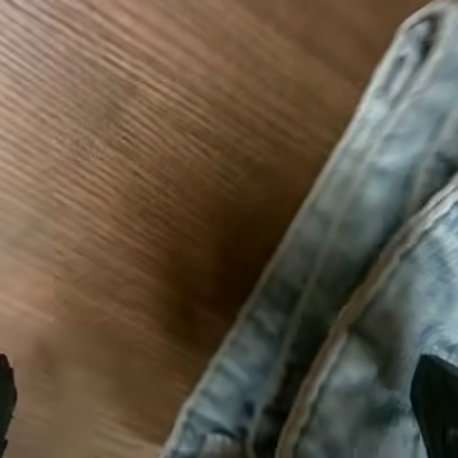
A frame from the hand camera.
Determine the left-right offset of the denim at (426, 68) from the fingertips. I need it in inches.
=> 2.3 inches right
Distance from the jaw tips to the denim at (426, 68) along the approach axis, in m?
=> 0.052 meters
